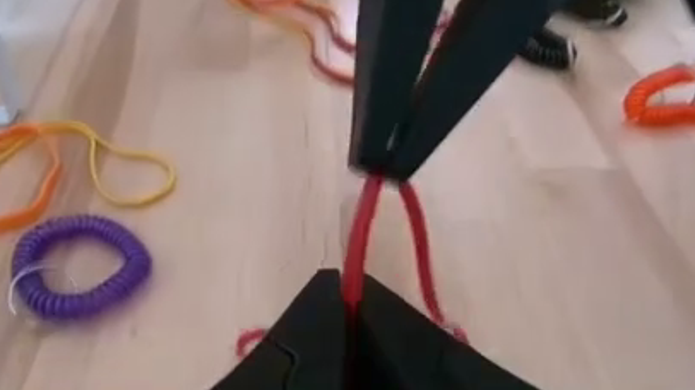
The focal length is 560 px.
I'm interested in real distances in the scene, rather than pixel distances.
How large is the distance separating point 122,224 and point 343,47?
0.596ft

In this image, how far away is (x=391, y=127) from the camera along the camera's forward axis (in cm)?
9.6

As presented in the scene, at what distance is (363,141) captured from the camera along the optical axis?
9.6 cm

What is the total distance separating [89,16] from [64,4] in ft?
0.091

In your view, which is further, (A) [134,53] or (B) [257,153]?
(A) [134,53]

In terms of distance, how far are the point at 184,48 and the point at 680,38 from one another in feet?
1.046

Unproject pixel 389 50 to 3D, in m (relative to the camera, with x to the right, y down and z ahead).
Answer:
(0.007, -0.024, 0.095)

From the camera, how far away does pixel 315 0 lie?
15.34 inches

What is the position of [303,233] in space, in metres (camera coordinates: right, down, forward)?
(-0.019, 0.016, 0.234)

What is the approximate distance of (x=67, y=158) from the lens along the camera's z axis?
255 millimetres

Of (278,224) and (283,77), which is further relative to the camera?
(283,77)

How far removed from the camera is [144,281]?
0.208m

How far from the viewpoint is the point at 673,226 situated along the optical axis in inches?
10.04

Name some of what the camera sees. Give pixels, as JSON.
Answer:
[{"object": "red rubber band", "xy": [362, 240]}]

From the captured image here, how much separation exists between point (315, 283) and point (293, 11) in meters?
0.311

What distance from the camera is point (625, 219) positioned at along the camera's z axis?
25.5 centimetres

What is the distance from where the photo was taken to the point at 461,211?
0.251 m

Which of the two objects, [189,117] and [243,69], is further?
[243,69]
